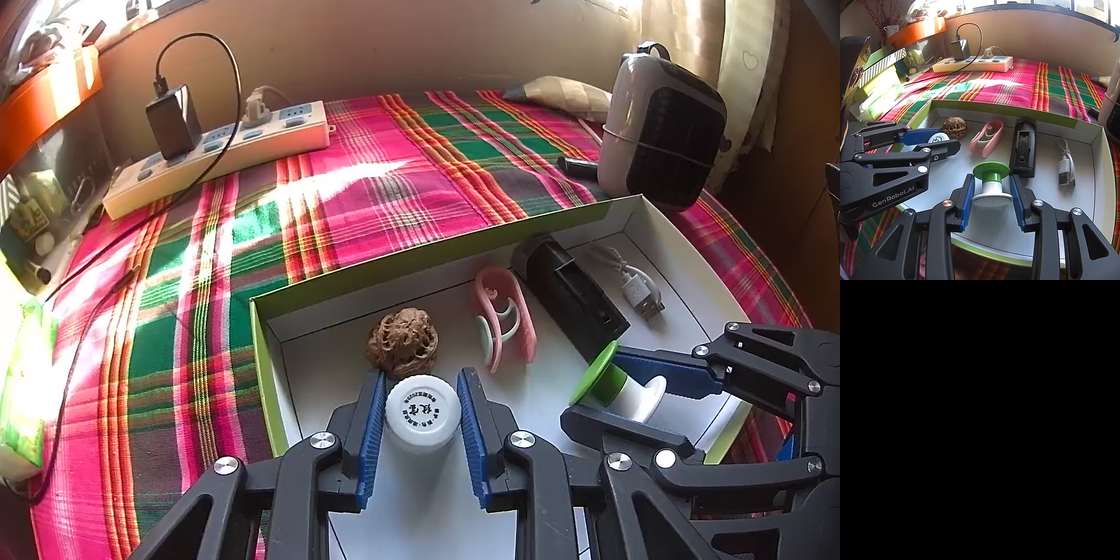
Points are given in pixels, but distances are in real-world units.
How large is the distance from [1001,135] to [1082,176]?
0.356 ft

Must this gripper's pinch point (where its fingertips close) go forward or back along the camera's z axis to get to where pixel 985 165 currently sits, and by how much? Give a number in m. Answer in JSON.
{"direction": "back", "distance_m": 0.021}

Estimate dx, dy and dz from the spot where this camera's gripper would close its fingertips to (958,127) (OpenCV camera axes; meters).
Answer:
(-0.038, -0.056, 0.033)

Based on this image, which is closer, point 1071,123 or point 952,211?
point 952,211

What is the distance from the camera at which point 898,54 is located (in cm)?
32.9

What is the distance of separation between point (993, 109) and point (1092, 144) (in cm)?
14.0

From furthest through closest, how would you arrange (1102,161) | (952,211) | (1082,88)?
(1082,88) → (1102,161) → (952,211)

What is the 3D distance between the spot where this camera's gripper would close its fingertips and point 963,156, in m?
0.05

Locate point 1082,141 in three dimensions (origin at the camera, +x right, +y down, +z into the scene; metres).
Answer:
(0.131, 0.000, 0.133)

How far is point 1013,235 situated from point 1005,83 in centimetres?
26.1

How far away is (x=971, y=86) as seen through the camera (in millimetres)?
267

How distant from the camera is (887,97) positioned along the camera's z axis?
11.33 inches

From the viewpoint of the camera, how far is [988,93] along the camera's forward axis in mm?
237

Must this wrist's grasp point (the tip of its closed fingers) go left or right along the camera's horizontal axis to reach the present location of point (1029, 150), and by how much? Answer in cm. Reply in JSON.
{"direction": "right", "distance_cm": 3.6}

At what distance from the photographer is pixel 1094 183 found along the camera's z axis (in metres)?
0.10

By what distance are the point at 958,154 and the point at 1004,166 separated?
0.229 feet

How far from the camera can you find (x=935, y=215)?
6.4 cm

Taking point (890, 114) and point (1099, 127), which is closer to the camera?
point (1099, 127)

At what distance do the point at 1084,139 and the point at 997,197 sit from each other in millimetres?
132

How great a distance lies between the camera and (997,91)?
23.8 cm

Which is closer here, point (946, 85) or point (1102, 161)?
point (1102, 161)

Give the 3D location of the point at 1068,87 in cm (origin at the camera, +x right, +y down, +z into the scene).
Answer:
(19.7, -12.3, 23.3)

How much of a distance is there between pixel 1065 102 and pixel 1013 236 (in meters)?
0.22

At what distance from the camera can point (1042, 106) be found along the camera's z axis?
0.20 meters

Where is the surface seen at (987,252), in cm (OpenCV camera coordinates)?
(0.4, 9.3, 8.1)

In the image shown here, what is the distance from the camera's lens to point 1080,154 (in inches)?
5.03

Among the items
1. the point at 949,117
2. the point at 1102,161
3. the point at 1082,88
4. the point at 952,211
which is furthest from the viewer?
the point at 1082,88
